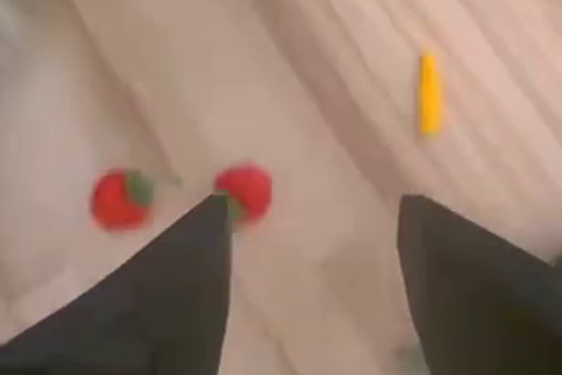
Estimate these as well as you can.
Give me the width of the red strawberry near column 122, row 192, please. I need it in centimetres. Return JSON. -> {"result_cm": 3.8}
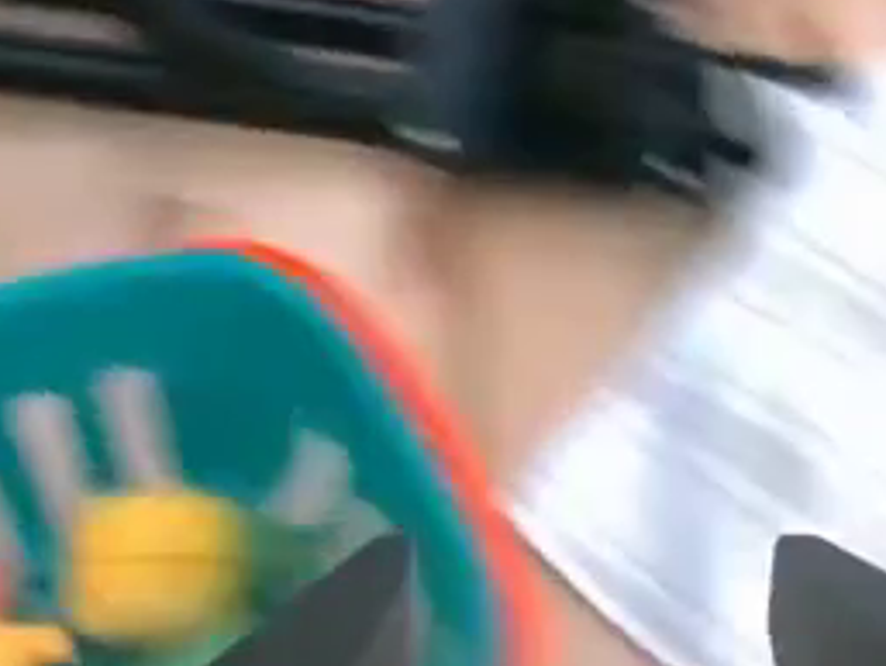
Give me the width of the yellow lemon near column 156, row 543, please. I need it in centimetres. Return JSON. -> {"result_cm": 5.1}
